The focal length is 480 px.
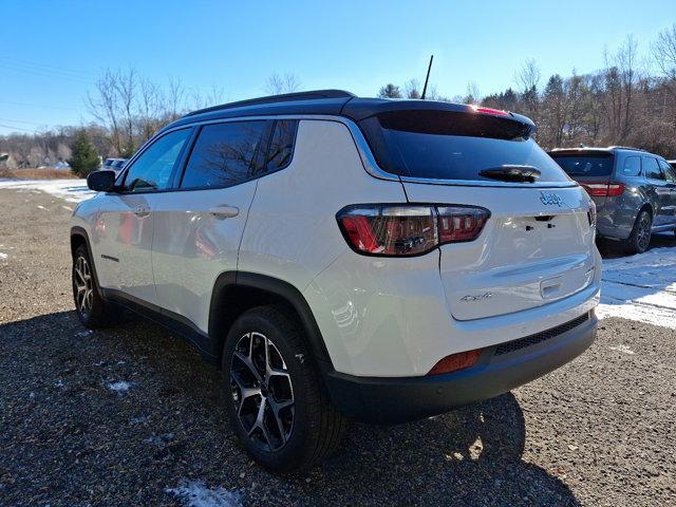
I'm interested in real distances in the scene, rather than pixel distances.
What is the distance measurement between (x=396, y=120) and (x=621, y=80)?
41.9 m

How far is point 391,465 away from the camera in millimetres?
2439

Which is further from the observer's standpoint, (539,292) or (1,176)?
(1,176)

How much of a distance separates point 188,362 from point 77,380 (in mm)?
747

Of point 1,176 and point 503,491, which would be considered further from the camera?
point 1,176

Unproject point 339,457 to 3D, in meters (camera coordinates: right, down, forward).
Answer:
(0.01, 1.06, 2.49)

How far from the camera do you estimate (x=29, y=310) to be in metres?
4.96

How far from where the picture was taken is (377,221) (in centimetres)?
186

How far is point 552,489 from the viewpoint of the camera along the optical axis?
2.28m

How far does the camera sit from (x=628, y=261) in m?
7.44

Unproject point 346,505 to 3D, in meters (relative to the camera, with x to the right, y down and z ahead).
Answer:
(0.04, 1.13, 2.15)

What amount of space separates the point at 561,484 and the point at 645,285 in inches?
181

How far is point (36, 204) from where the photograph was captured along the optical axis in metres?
18.2

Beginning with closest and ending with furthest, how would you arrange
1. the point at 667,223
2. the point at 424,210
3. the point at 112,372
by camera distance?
the point at 424,210
the point at 112,372
the point at 667,223

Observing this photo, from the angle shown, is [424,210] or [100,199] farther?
[100,199]

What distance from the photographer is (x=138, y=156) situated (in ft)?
12.4

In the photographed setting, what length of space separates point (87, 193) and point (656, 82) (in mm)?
33470

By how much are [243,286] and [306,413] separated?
706 mm

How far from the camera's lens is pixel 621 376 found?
138 inches

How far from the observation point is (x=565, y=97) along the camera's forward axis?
34531mm

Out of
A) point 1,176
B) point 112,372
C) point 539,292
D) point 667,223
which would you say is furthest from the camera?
point 1,176

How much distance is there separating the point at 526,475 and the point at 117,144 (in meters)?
46.0

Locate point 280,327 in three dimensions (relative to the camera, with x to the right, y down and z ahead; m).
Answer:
(-0.26, 0.34, 2.19)
